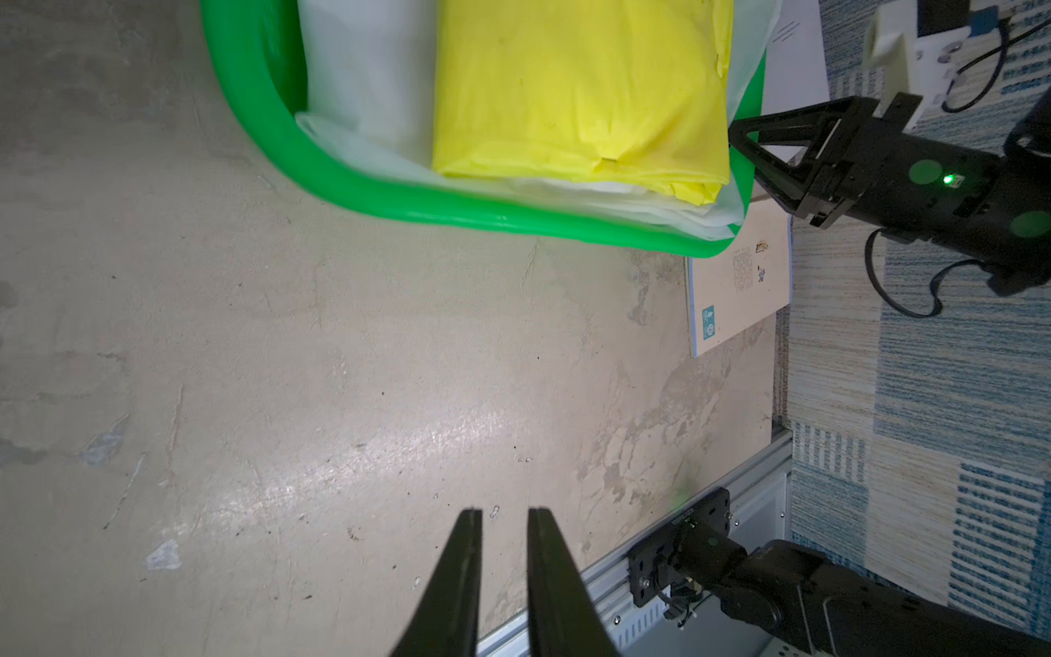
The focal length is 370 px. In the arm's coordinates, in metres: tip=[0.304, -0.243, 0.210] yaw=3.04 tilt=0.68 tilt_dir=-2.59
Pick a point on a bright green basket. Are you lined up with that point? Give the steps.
Bright green basket: pixel (253, 37)
Where the gripper would land if it went straight down: (364, 380)
Offset right in the image ≈ -0.053 m
Offset up in the image ≈ 0.151 m
Image right, in the arm's axes = (cos(yaw), sin(yaw)) = (cos(3.04), sin(3.04)) = (-0.995, 0.101)
Image up, in the arm's axes = (-sin(yaw), cos(yaw)) = (-0.101, -0.995)
Move = offset right × image right + offset up × image up = -0.053 × (-0.995, 0.101) + 0.151 × (-0.101, -0.995) = (0.037, -0.156) m
Target = tip + move = (0.304, -0.243) + (0.037, -0.156) = (0.341, -0.399) m
Length of the move = √(0.037² + (-0.156)²) = 0.160 m
Lined up (within 0.02 m)? 0.160 ≥ 0.02, so no
